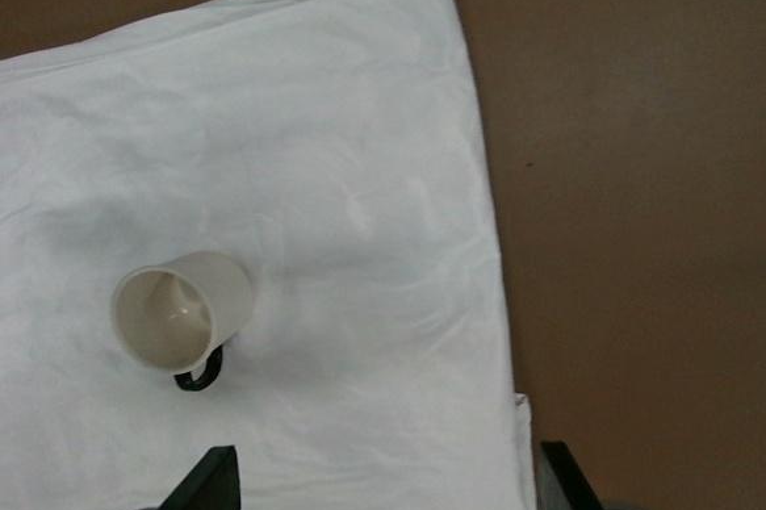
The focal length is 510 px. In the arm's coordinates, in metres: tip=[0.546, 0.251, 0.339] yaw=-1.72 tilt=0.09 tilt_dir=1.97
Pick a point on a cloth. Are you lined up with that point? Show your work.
Cloth: at (330, 147)
Where the gripper would land: (436, 272)
Offset right in the image ≈ -0.099 m
Offset up in the image ≈ 0.120 m
Image right, in the arm's axes = (cos(yaw), sin(yaw)) = (cos(-1.72), sin(-1.72)) = (-0.149, -0.989)
Image up, in the arm's axes = (-sin(yaw), cos(yaw)) = (0.989, -0.149)
Move = offset right × image right + offset up × image up = -0.099 × (-0.149, -0.989) + 0.120 × (0.989, -0.149) = (0.133, 0.080) m
Goal = tip + move = (0.546, 0.251) + (0.133, 0.080) = (0.679, 0.331) m
Distance to move = √(0.133² + 0.080²) = 0.155 m
Lined up (within 0.02 m)? 0.155 ≥ 0.02, so no
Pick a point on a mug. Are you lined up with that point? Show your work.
Mug: at (178, 312)
Where the gripper would land: (436, 272)
Offset right in the image ≈ -0.253 m
Offset up in the image ≈ -0.035 m
Image right, in the arm's axes = (cos(yaw), sin(yaw)) = (cos(-1.72), sin(-1.72)) = (-0.149, -0.989)
Image up, in the arm's axes = (-sin(yaw), cos(yaw)) = (0.989, -0.149)
Move = offset right × image right + offset up × image up = -0.253 × (-0.149, -0.989) + (-0.035) × (0.989, -0.149) = (0.003, 0.255) m
Goal = tip + move = (0.546, 0.251) + (0.003, 0.255) = (0.549, 0.506) m
Distance to move = √(0.003² + 0.255²) = 0.255 m
Lined up (within 0.02 m)? 0.255 ≥ 0.02, so no
